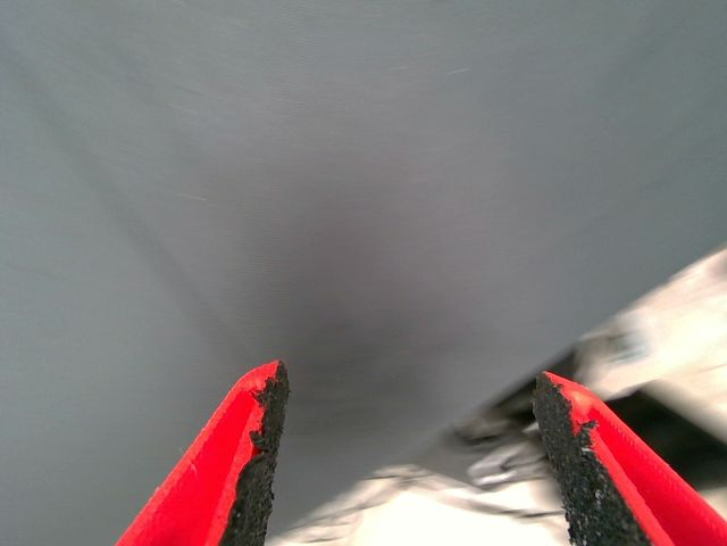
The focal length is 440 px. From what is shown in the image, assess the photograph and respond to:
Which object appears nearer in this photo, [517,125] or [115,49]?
[115,49]

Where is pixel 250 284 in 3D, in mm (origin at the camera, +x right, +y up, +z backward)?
(-53, -3, -196)

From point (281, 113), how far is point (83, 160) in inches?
3.10

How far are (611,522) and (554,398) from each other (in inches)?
0.99

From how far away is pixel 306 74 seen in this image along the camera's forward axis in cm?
18.4

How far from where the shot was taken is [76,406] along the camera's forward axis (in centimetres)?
18.8

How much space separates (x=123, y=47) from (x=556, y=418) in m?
0.19

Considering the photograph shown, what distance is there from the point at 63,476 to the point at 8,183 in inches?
4.94

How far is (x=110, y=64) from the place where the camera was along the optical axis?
16.5 centimetres

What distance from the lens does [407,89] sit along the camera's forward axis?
19.7cm

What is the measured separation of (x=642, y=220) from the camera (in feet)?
0.80

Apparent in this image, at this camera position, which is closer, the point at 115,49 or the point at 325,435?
the point at 115,49

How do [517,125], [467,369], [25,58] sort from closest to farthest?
[25,58], [517,125], [467,369]

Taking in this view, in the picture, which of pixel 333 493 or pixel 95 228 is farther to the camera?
pixel 333 493

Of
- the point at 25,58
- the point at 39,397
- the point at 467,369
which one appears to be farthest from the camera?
the point at 467,369

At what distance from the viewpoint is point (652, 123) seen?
0.768 feet

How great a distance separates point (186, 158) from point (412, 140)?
0.10 metres

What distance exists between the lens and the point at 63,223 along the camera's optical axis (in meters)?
0.17

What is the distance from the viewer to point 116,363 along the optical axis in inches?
7.41

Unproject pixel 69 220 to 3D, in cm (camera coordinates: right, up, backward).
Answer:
(-11.8, 2.3, -17.2)

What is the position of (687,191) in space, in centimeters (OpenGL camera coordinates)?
(18.1, 4.9, -24.9)

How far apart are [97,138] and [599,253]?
0.806ft

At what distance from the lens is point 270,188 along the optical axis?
7.47 inches
